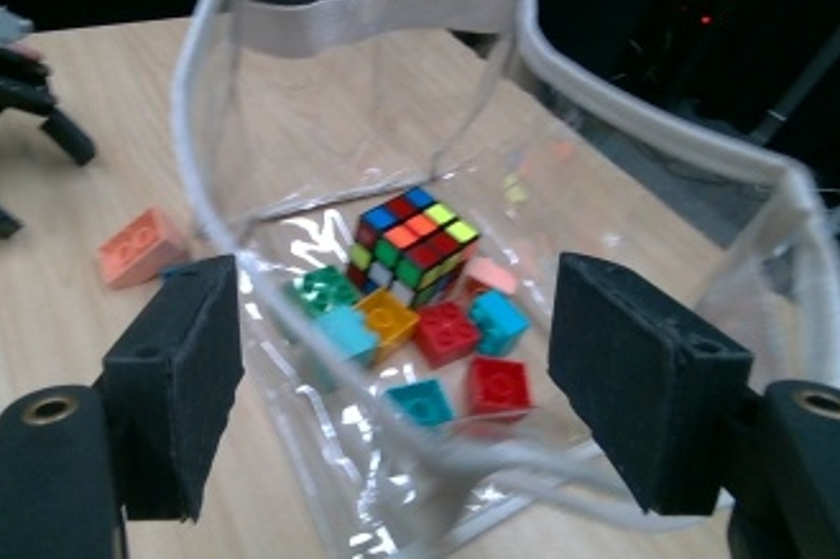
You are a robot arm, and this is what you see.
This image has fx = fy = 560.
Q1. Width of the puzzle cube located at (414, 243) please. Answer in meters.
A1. 0.071 m.

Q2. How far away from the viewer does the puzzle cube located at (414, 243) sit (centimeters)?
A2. 32.9 cm.

